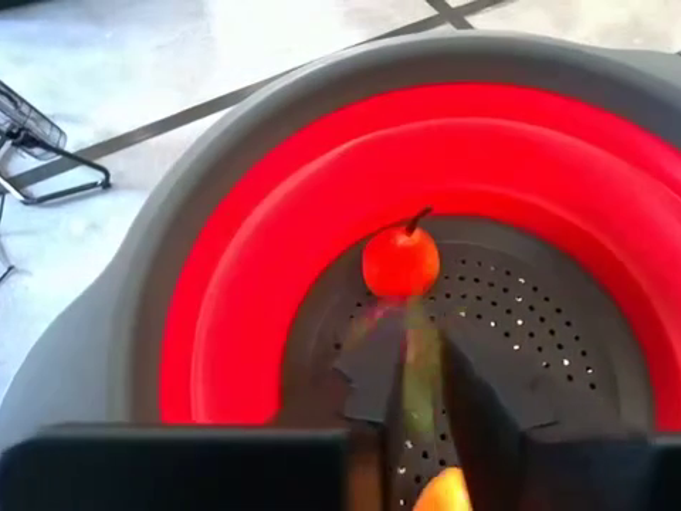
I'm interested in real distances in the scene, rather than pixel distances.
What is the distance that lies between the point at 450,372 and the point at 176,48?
205.6 centimetres

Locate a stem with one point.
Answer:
[414,222]

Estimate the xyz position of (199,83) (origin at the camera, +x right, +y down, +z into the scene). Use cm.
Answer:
(-51.4, -63.3, 174.0)

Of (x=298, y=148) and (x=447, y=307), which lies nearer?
(x=298, y=148)

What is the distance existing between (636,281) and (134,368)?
0.16m

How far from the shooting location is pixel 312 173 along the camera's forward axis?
0.523 ft

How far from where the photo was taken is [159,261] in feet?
0.39

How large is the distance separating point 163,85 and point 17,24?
81.3 centimetres

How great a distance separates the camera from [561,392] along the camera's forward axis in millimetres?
65

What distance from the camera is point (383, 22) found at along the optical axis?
71.71 inches

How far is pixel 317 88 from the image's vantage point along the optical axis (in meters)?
0.15

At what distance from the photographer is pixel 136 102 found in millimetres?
1717

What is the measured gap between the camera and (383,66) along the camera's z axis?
15.2 centimetres

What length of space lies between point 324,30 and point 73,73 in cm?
97.2

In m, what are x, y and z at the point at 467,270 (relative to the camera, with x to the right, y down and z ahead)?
(0.052, 0.006, 0.184)

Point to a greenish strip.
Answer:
[419, 372]

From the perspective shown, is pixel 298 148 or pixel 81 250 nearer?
pixel 298 148

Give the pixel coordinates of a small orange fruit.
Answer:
(444, 491)

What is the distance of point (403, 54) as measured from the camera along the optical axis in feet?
0.50

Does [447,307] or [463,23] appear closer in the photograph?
[447,307]
